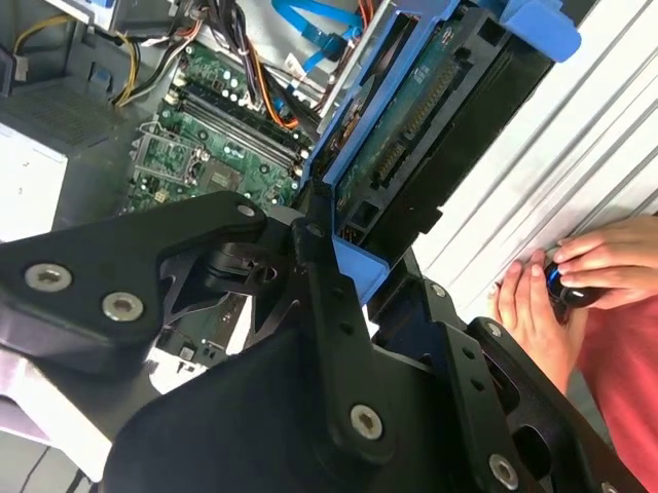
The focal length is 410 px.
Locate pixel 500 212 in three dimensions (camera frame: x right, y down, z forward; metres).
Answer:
(0.204, -0.037, 0.480)

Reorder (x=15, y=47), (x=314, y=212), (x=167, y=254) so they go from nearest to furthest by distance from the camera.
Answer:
(x=167, y=254)
(x=314, y=212)
(x=15, y=47)

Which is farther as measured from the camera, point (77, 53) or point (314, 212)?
point (77, 53)

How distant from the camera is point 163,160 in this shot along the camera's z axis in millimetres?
461

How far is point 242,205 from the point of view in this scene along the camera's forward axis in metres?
0.114

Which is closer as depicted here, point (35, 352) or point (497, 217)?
point (35, 352)

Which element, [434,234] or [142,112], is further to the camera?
[434,234]

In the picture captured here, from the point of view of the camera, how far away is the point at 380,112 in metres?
0.139

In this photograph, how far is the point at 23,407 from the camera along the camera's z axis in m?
0.069

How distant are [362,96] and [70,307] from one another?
14.4 centimetres

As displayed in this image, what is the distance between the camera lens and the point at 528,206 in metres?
0.475

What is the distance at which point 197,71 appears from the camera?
41.3 centimetres

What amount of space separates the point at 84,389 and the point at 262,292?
5.4 cm

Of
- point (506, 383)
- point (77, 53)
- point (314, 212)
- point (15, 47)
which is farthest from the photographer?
point (77, 53)

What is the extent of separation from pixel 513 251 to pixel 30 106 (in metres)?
0.526

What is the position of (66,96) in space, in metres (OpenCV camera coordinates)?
(-0.251, -0.142, 0.387)

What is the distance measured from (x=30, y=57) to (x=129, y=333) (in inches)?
16.79

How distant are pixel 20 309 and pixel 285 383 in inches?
1.74

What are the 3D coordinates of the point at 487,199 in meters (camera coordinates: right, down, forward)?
(0.187, -0.051, 0.474)

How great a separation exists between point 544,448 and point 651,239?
0.444 meters

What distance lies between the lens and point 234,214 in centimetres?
10.8

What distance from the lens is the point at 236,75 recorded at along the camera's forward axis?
41.1cm

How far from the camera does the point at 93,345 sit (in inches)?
2.49
